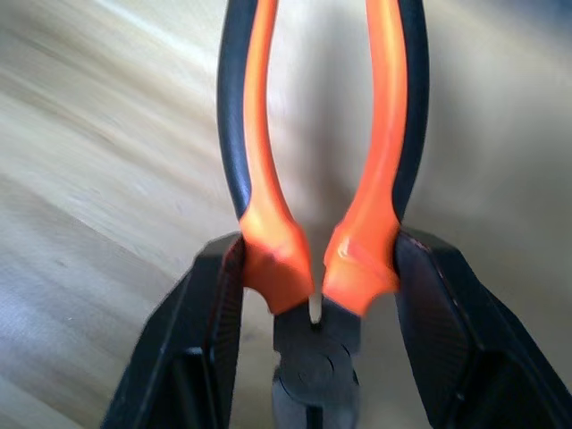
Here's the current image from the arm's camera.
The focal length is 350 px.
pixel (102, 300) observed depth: 13 cm
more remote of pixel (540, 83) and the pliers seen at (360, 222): pixel (540, 83)
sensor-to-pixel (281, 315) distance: 9 cm
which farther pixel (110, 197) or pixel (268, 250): pixel (110, 197)
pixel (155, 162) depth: 14 cm
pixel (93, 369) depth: 13 cm
